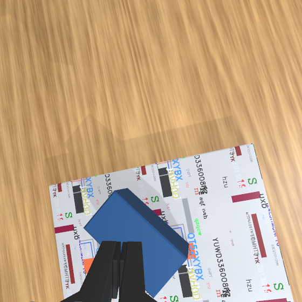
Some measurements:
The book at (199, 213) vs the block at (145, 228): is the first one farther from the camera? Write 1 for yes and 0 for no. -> 1
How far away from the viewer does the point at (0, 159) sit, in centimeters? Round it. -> It's roughly 28 centimeters from the lens.
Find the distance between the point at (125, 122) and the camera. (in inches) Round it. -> Approximately 10 inches.
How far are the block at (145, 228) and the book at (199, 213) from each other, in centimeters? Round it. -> Best guess: 6 centimeters.
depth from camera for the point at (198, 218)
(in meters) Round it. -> Estimated at 0.21 meters.
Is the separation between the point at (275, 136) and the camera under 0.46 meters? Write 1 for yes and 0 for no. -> 1
